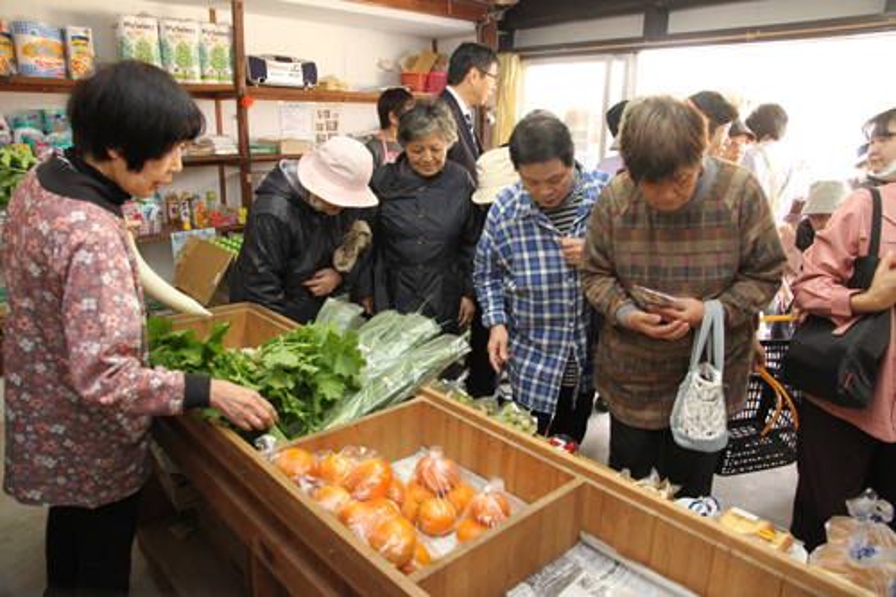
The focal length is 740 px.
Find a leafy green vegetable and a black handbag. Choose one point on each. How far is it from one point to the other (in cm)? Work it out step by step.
Leafy green vegetable: at (271, 370), depth ~ 163.3 cm
Black handbag: at (844, 350), depth ~ 171.3 cm
Difference across the image ~ 131.3 cm
Depth difference = 171.3 - 163.3 = 8.0 cm
Straight-line distance = sqrt(difference across the image**2 + depth difference**2) = sqrt(131.3**2 + 8.0**2) = 131.5 cm
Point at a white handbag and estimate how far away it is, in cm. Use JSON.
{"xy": [703, 389], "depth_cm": 158.2}
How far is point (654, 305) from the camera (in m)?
1.649
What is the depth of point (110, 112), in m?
1.358
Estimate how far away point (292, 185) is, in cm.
225.5
